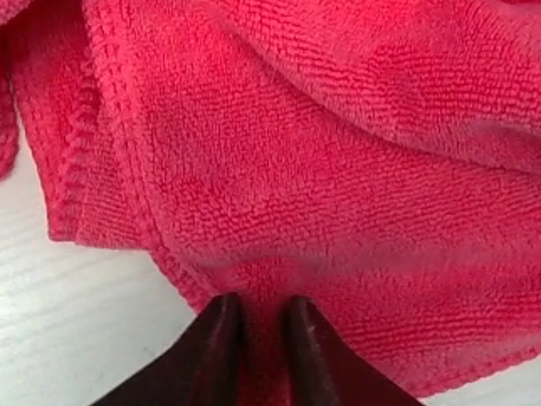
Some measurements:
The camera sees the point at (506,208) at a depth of fourteen centimetres.
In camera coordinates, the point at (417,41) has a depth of thirteen centimetres.
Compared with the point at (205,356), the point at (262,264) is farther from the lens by four centimetres.
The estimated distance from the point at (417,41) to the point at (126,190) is seven centimetres.
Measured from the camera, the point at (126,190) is fourteen centimetres away.
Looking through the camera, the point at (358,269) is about fourteen centimetres away.
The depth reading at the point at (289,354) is thirteen centimetres.
